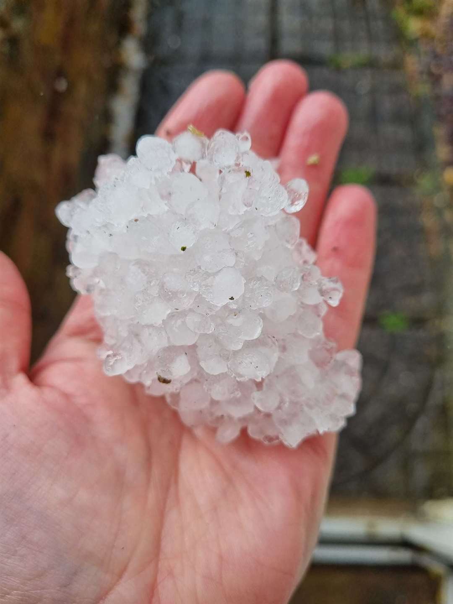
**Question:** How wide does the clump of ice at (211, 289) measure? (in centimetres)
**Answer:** Edge to edge, the clump of ice at (211, 289) spans 6.7 centimetres.

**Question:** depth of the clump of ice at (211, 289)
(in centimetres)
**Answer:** The clump of ice at (211, 289) has a depth from the camera of 20.1 centimetres.

